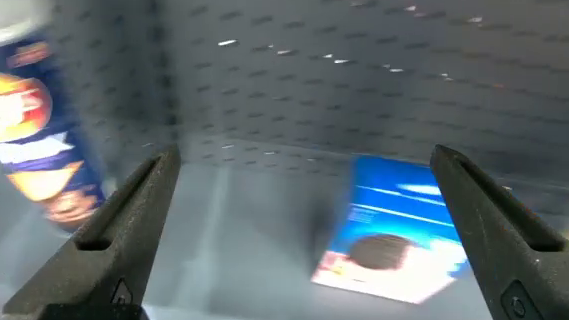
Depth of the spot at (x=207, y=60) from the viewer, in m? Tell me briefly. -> Somewhere near 0.27 m.
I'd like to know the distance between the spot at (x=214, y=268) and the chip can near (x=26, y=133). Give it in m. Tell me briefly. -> About 0.19 m, straight-line.
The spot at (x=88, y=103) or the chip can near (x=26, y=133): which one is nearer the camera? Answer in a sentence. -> That would be the chip can near (x=26, y=133).
